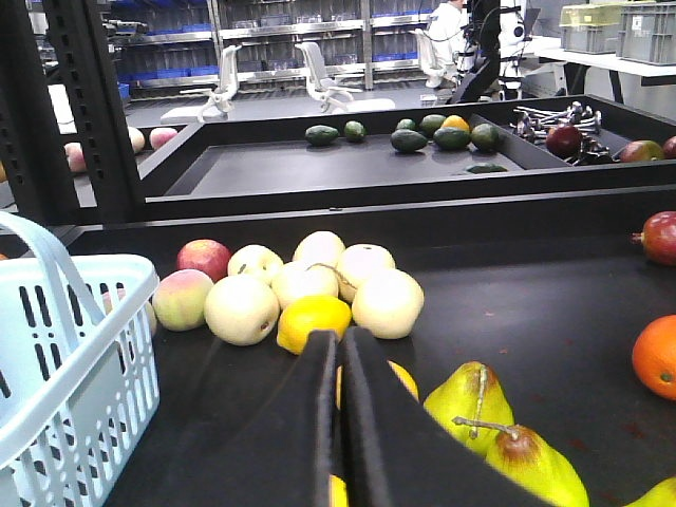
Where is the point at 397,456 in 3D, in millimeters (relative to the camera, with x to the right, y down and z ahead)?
(8, 29, 69)

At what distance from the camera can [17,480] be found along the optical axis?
0.317 metres

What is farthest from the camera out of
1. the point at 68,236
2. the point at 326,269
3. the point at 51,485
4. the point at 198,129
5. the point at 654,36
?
the point at 654,36

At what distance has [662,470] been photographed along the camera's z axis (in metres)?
0.417

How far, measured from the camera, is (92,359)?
37.1 centimetres

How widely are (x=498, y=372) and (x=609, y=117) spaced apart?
1.137 meters

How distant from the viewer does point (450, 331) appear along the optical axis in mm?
617

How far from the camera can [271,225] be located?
2.700 ft

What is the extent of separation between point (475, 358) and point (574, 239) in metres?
0.368

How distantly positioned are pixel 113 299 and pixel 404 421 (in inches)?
19.19

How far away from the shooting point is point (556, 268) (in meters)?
0.740

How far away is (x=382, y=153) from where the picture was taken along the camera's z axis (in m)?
1.388

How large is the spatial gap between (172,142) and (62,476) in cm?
111.4

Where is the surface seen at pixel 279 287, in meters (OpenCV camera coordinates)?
(-0.069, 0.062, 0.640)

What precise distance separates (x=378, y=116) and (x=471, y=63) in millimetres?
1190

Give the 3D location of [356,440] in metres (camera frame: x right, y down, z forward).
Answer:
(0.003, 0.034, 0.088)

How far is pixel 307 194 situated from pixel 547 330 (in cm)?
46.4

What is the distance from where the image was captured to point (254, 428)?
7.7 cm

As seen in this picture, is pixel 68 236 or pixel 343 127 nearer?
pixel 68 236

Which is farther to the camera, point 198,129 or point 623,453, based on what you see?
point 198,129

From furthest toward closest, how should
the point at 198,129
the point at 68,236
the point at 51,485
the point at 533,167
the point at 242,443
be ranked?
the point at 198,129, the point at 533,167, the point at 68,236, the point at 51,485, the point at 242,443

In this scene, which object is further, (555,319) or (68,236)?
(68,236)

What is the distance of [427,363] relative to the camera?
56.3cm
